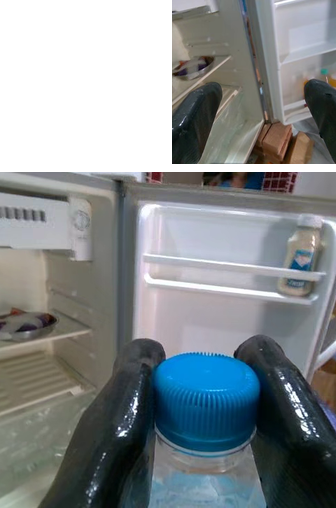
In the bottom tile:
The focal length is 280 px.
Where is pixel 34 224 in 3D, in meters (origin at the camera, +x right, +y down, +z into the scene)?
(-0.268, -0.232, 0.576)

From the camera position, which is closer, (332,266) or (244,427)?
(244,427)

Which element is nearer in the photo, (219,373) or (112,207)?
(219,373)

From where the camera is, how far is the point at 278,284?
1.694 feet

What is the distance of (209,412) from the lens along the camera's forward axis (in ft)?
0.218

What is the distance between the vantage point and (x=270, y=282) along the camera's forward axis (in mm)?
520

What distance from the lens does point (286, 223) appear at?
0.520 meters

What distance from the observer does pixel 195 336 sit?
0.639 meters

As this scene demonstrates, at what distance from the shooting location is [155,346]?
91 millimetres

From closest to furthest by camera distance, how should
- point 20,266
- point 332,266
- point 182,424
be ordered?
point 182,424, point 332,266, point 20,266

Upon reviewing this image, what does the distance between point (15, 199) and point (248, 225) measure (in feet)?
1.457

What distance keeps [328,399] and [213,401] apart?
5.129ft

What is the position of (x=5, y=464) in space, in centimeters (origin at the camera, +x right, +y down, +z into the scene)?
(-40.3, 31.0, 71.8)

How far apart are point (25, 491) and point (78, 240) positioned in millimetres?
649

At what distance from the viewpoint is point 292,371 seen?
7.2cm

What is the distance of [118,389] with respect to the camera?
66 mm

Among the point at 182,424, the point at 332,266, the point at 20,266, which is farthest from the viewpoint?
the point at 20,266

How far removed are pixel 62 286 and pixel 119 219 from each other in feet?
1.019

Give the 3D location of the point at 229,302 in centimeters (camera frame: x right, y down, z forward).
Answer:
(13.1, -8.1, 59.8)

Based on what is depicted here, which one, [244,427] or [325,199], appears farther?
[325,199]

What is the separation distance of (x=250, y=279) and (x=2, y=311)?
0.691m

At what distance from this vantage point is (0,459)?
70.2cm

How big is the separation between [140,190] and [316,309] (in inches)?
15.79
